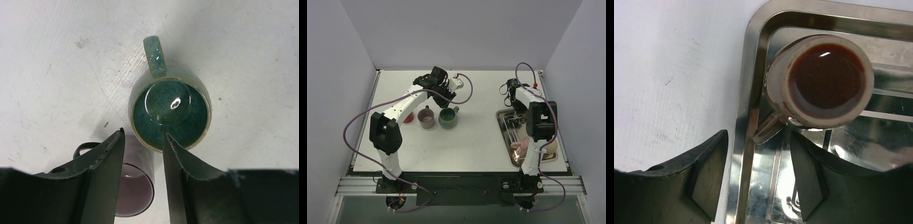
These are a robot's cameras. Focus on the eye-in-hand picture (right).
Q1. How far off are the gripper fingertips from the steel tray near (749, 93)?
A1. The fingertips are 3.8 centimetres from the steel tray near (749, 93).

